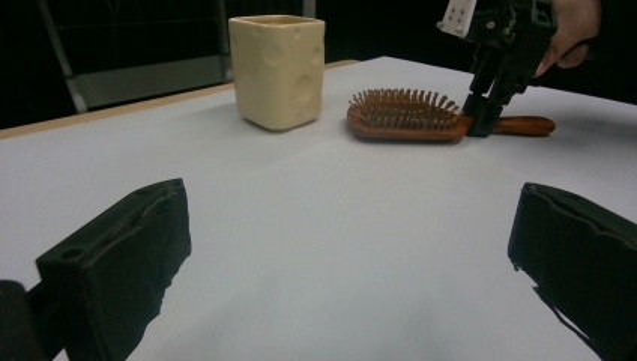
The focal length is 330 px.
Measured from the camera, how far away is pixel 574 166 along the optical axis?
0.316 meters

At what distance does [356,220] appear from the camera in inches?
9.37

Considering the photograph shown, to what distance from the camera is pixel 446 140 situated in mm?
361

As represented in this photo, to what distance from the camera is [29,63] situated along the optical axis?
1.320 meters

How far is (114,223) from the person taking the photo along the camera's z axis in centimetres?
6.5

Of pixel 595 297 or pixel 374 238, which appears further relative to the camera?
pixel 374 238

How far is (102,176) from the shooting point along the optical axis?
0.279 m

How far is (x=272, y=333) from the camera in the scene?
0.161m

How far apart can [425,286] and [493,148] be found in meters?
0.223

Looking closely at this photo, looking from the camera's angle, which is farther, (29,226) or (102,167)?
(102,167)

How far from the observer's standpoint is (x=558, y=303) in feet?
0.251

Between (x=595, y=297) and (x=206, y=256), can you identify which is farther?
(x=206, y=256)

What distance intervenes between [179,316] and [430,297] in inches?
5.32

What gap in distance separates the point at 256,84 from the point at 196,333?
254 millimetres

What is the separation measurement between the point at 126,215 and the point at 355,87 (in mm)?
496

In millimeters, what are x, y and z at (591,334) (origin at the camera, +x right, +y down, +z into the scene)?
(58, 33, 69)

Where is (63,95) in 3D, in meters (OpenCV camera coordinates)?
(-1.143, -0.383, 1.451)

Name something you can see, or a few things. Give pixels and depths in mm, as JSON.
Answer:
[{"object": "hairbrush", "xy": [406, 116], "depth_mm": 351}, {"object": "cup", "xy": [278, 71], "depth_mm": 325}]
